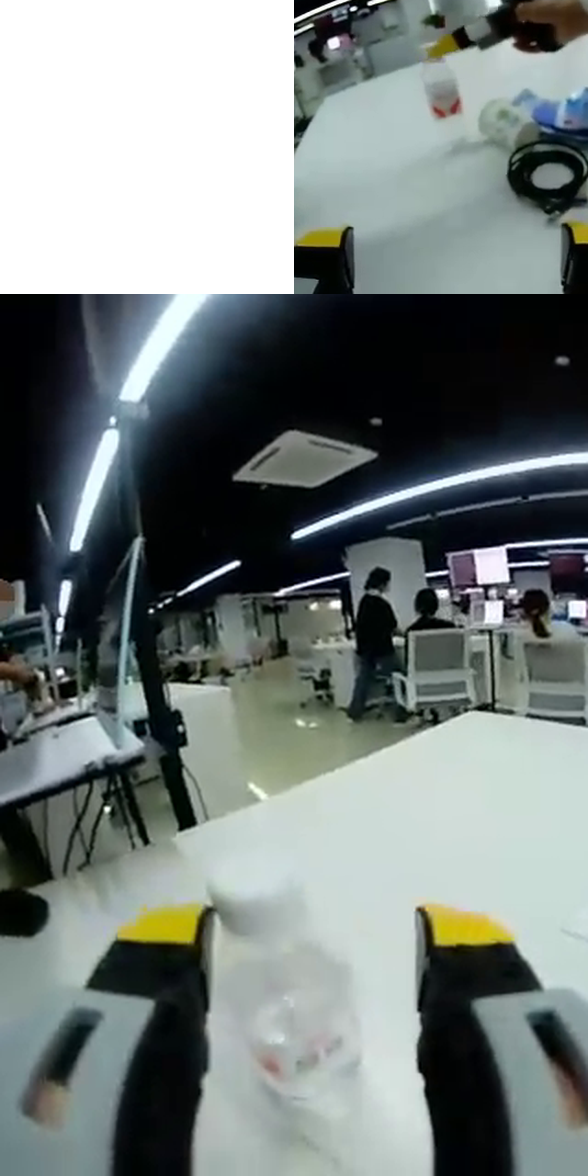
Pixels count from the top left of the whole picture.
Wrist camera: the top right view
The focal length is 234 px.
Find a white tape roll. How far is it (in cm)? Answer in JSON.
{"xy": [500, 122], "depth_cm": 34.2}
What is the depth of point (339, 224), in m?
0.288
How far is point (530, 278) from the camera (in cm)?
17.5
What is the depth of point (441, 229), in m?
0.254
